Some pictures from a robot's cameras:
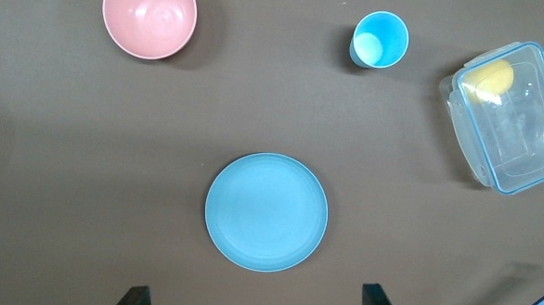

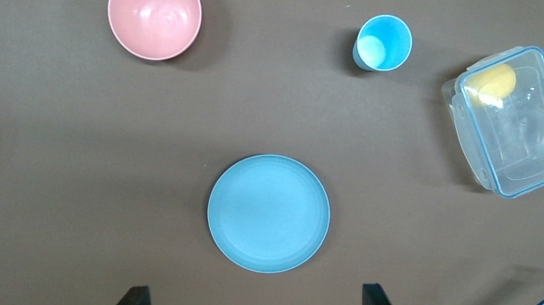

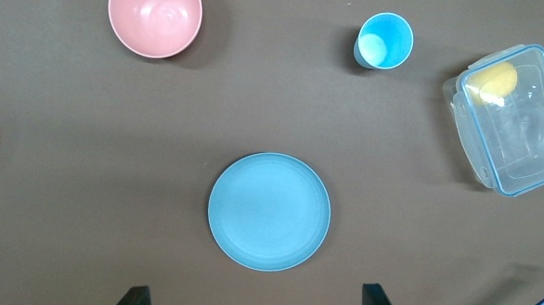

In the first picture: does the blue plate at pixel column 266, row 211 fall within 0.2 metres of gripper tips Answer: no
